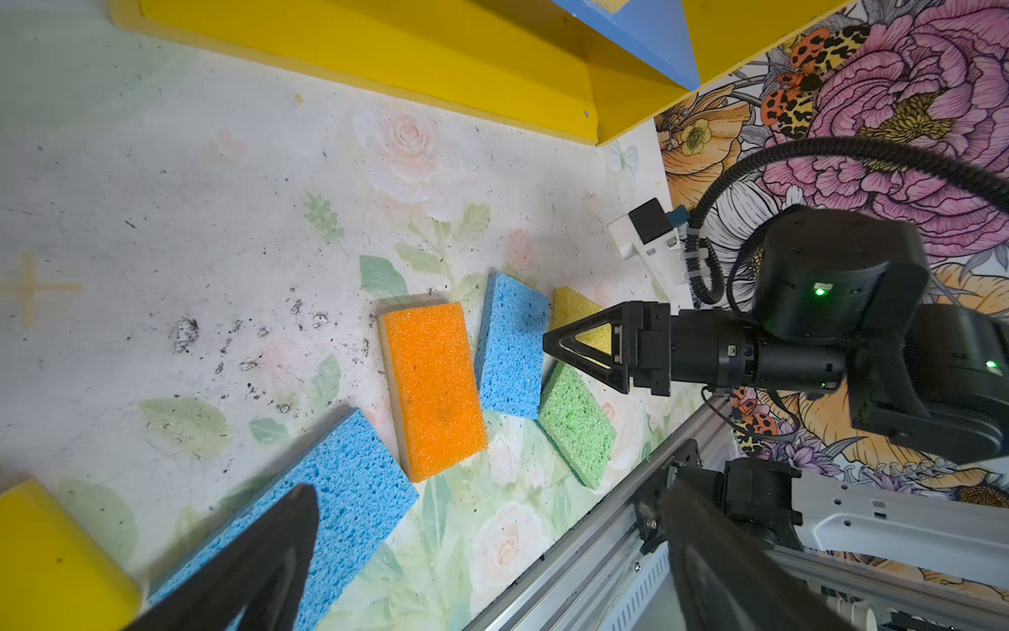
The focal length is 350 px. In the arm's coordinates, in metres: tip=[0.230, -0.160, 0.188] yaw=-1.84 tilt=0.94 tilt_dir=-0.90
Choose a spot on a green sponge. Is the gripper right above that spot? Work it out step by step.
Green sponge: at (579, 430)
Going straight down, the gripper lands at: (319, 448)
Error right in the picture ~ 0.258 m
Error up in the picture ~ -0.004 m
Picture right, in the arm's axes = (cos(yaw), sin(yaw)) = (cos(-1.84), sin(-1.84)) = (-0.266, -0.964)
Picture up, in the arm's axes = (-sin(yaw), cos(yaw)) = (0.964, -0.266)
Move = error right * picture right + error up * picture up = 0.258 * (-0.266, -0.964) + (-0.004) * (0.964, -0.266) = (-0.072, -0.248) m
New position = tip + move = (0.230, -0.160) + (-0.072, -0.248) = (0.158, -0.408) m
Distance to move = sqrt((-0.072)**2 + (-0.248)**2) = 0.258 m
Lined up (within 0.02 m)? 0.258 >= 0.02, so no
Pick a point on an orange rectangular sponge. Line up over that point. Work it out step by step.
Orange rectangular sponge: at (425, 343)
Going straight down, the gripper lands at: (319, 448)
Error right in the picture ~ 0.068 m
Error up in the picture ~ 0.066 m
Picture right, in the arm's axes = (cos(yaw), sin(yaw)) = (cos(-1.84), sin(-1.84)) = (-0.266, -0.964)
Picture up, in the arm's axes = (-sin(yaw), cos(yaw)) = (0.964, -0.266)
Move = error right * picture right + error up * picture up = 0.068 * (-0.266, -0.964) + 0.066 * (0.964, -0.266) = (0.046, -0.083) m
New position = tip + move = (0.230, -0.160) + (0.046, -0.083) = (0.276, -0.243) m
Distance to move = sqrt(0.046**2 + (-0.083)**2) = 0.095 m
Lined up to begin with (within 0.02 m)? 0.095 >= 0.02, so no
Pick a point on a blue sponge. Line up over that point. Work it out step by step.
Blue sponge: at (513, 327)
Going straight down, the gripper lands at: (319, 448)
Error right in the picture ~ 0.164 m
Error up in the picture ~ 0.089 m
Picture right, in the arm's axes = (cos(yaw), sin(yaw)) = (cos(-1.84), sin(-1.84)) = (-0.266, -0.964)
Picture up, in the arm's axes = (-sin(yaw), cos(yaw)) = (0.964, -0.266)
Move = error right * picture right + error up * picture up = 0.164 * (-0.266, -0.964) + 0.089 * (0.964, -0.266) = (0.042, -0.182) m
New position = tip + move = (0.230, -0.160) + (0.042, -0.182) = (0.272, -0.342) m
Distance to move = sqrt(0.042**2 + (-0.182)**2) = 0.187 m
Lined up to begin with (within 0.02 m)? 0.187 >= 0.02, so no
